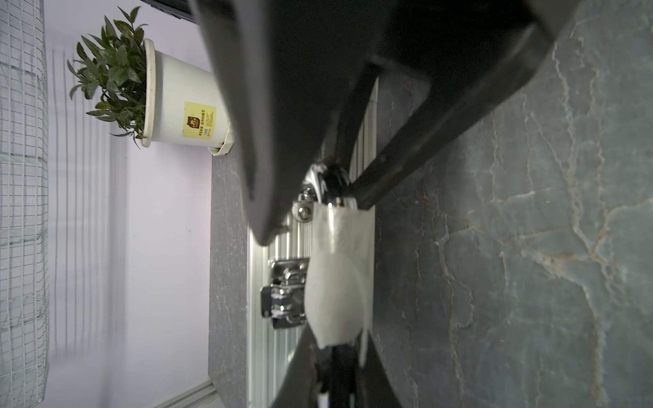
is the spot at pixel [96, 189] closer than 100cm to the camera
A: Yes
B: No
Answer:
A
Find the distance between the spot at pixel [433, 250] and the camera.
A: 35.1cm
B: 68.4cm
C: 9.3cm
D: 18.0cm
Answer:
D
Could you check if the spot at pixel [530, 323] is closer to the camera than 30cm?
A: No
B: Yes
Answer:
B
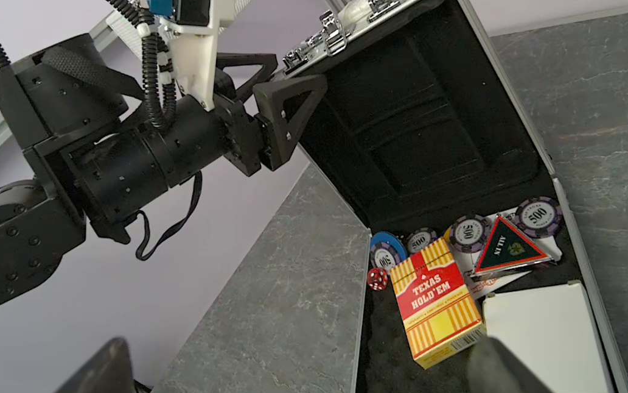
is the small silver case at pixel [407, 106] closer than 20cm to the camera
A: No
B: Yes
Answer:
A
Find the distance between the spot at pixel [609, 177] and the camera.
A: 39.2cm
B: 148.9cm
C: 20.1cm
D: 76.4cm
Answer:
A
Could you check if the spot at pixel [530, 215] is closer to the camera than 20cm?
A: Yes
B: No
Answer:
B
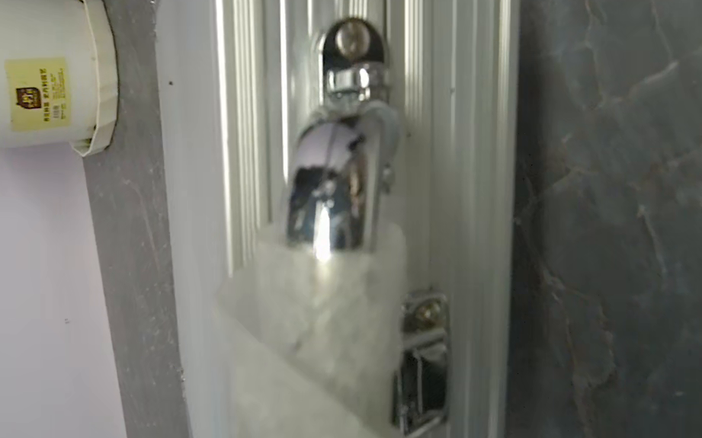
is the spot at pixel [264, 144] closer than 4cm to the camera
A: No
B: Yes
Answer:
A
Find the distance between the spot at pixel [104, 317] and the camera.
A: 27.5cm
B: 41.9cm
C: 63.9cm
Answer:
C
Could you check if the spot at pixel [610, 405] is closer to the camera than 40cm?
A: No
B: Yes
Answer:
B
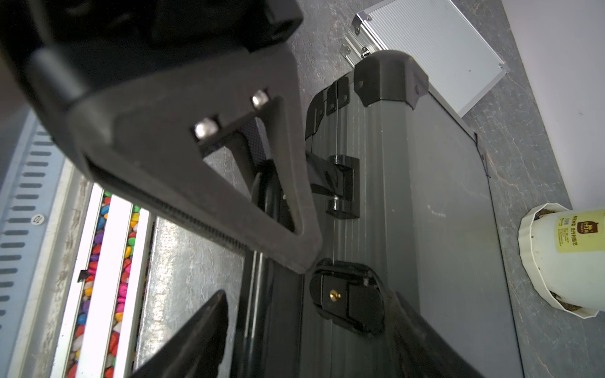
is the spot at pixel [222, 313] closer than 4.9cm to the camera
A: Yes
B: No
Answer:
B
Find the distance between the black handle at pixel [255, 327] and the camera.
A: 8.9cm
B: 4.0cm
C: 6.0cm
D: 2.7cm
Answer:
A
Could you check if the spot at pixel [543, 202] is closer to the camera than 20cm?
A: No
B: Yes
Answer:
A
